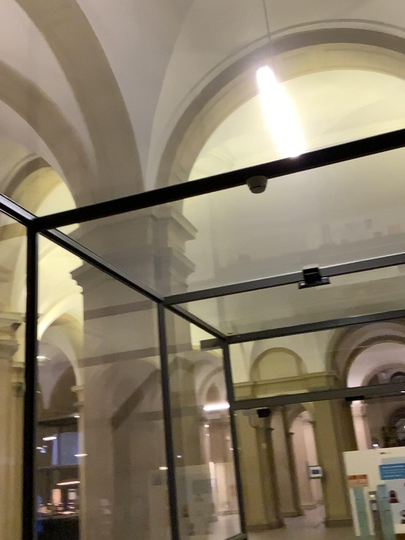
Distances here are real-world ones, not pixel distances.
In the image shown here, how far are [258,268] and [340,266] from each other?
67 cm

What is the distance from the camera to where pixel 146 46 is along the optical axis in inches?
89.6

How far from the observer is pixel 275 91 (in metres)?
2.61

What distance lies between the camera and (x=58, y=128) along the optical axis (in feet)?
8.94

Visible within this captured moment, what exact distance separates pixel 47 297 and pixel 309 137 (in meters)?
1.72

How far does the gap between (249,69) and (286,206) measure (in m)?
1.40

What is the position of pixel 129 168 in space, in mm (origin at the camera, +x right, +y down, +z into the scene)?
(-378, -526, 3139)

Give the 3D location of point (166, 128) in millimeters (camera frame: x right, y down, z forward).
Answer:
(-166, -658, 2814)

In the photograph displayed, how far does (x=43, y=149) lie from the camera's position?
285cm

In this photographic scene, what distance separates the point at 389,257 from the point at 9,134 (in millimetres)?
3148

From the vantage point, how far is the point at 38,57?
2262mm

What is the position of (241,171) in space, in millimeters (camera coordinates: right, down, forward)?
(205, -523, 3221)

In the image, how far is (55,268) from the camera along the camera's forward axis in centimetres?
360

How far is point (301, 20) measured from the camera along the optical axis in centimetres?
221

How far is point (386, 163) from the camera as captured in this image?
327 centimetres

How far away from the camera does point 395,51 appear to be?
246 cm
